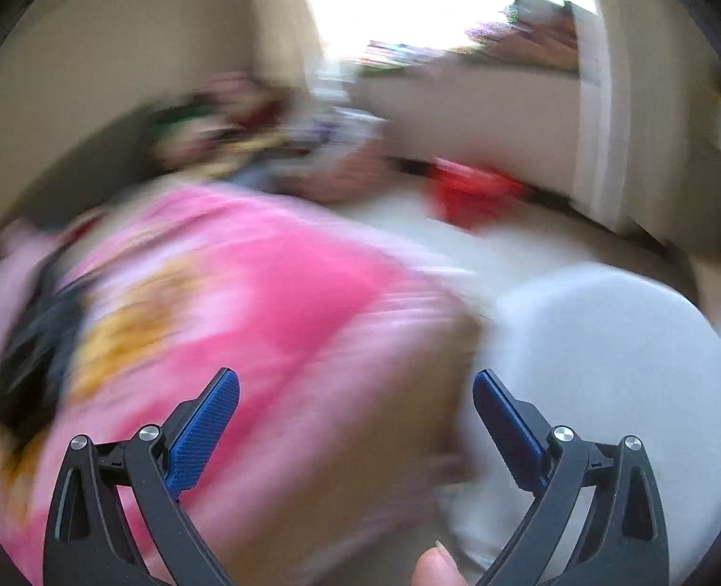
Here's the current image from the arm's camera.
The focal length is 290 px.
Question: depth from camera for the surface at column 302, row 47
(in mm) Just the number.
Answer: 1186

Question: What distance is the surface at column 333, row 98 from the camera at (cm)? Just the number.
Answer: 144.5

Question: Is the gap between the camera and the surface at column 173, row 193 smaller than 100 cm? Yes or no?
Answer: yes

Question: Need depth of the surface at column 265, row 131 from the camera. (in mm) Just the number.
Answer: 1498

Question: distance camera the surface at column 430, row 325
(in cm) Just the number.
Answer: 19.8

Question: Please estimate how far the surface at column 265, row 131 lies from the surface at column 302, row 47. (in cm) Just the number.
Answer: 58.1

